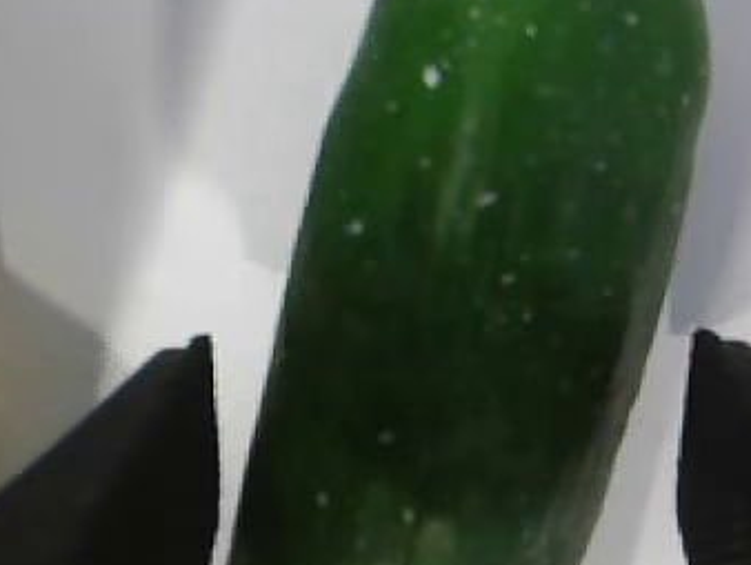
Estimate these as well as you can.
how much do we translate the arm in the plane perpendicular to the gripper's axis to target the dark green cucumber
Roughly is fine. Reply in plain English.
Move 0 centimeters to the right and 2 centimeters up.

